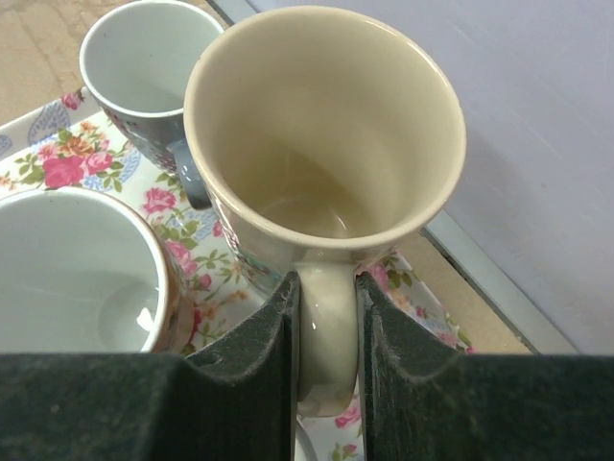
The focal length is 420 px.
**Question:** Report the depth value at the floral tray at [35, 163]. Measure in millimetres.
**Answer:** Approximately 274mm

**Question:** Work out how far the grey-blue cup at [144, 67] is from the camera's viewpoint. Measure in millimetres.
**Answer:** Approximately 225mm

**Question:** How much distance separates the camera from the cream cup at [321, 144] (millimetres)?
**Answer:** Approximately 195mm

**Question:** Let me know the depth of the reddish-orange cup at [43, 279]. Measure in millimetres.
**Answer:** Approximately 180mm

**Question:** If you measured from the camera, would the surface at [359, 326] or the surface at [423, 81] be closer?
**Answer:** The surface at [359, 326]

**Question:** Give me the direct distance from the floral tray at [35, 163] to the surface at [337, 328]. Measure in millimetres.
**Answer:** Approximately 247mm

